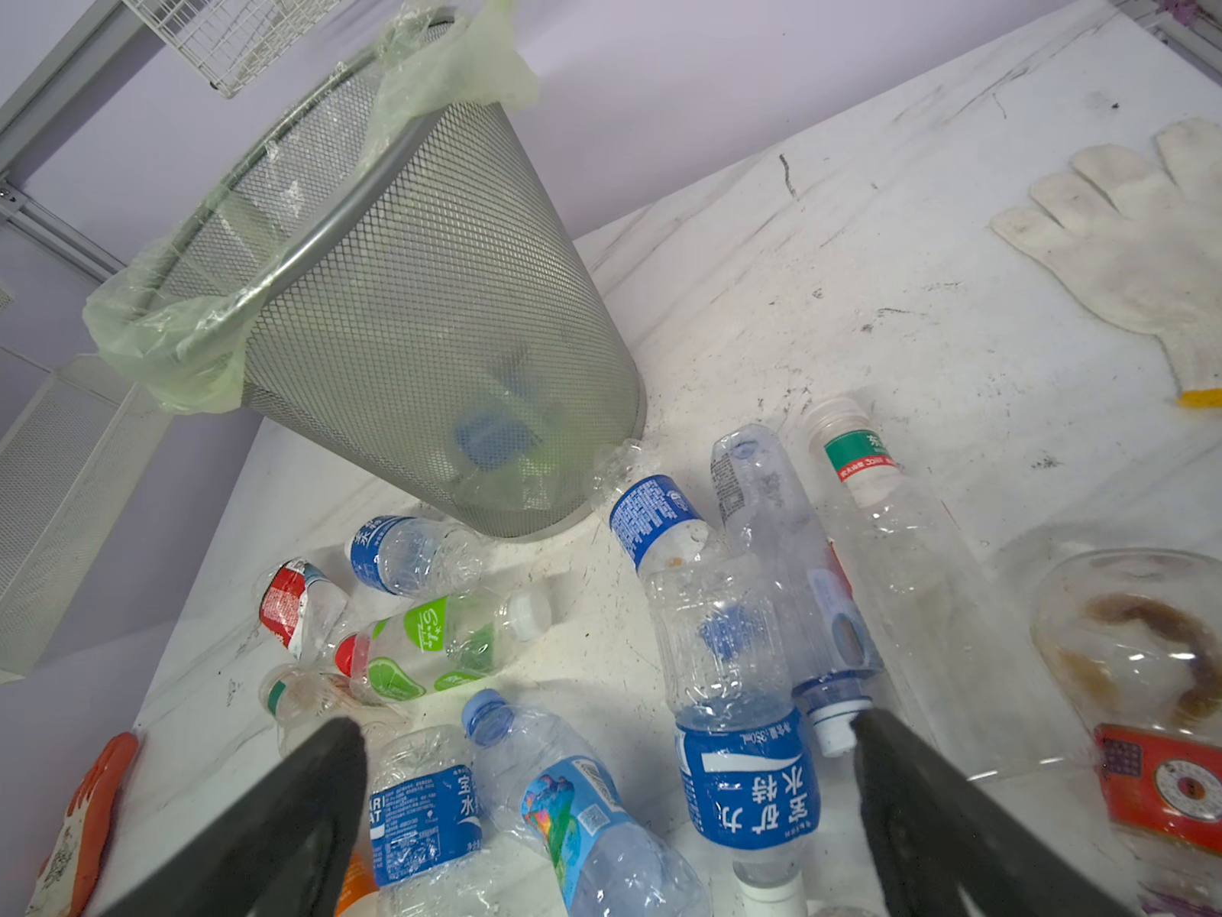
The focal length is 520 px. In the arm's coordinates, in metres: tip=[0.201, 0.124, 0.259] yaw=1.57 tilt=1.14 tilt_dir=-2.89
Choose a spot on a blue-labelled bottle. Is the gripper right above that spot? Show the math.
Blue-labelled bottle: at (751, 788)
Where the gripper would land: (808, 787)
Error right in the picture ≈ -0.021 m
Error up in the picture ≈ 0.000 m
Picture right, in the arm's axes = (cos(yaw), sin(yaw)) = (cos(1.57), sin(1.57)) = (0.001, 1.000)
Picture up, in the arm's axes = (-sin(yaw), cos(yaw)) = (-1.000, 0.001)
Move = error right * picture right + error up * picture up = -0.021 * (0.001, 1.000) + 0.000 * (-1.000, 0.001) = (0.000, -0.021) m
Target = tip + move = (0.201, 0.124) + (0.000, -0.021) = (0.201, 0.103) m
Distance to move = sqrt(0.000^2 + (-0.021)^2) = 0.021 m
Lined up (within 0.02 m)? 0.021 >= 0.02, so no
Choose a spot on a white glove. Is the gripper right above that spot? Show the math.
White glove: at (1178, 259)
Where the gripper would land: (808, 787)
Error right in the picture ≈ 0.269 m
Error up in the picture ≈ 0.249 m
Picture right, in the arm's axes = (cos(yaw), sin(yaw)) = (cos(1.57), sin(1.57)) = (0.001, 1.000)
Picture up, in the arm's axes = (-sin(yaw), cos(yaw)) = (-1.000, 0.001)
Move = error right * picture right + error up * picture up = 0.269 * (0.001, 1.000) + 0.249 * (-1.000, 0.001) = (-0.249, 0.269) m
Target = tip + move = (0.201, 0.124) + (-0.249, 0.269) = (-0.048, 0.393) m
Distance to move = sqrt((-0.249)^2 + 0.269^2) = 0.367 m
Lined up (within 0.02 m)? 0.367 >= 0.02, so no
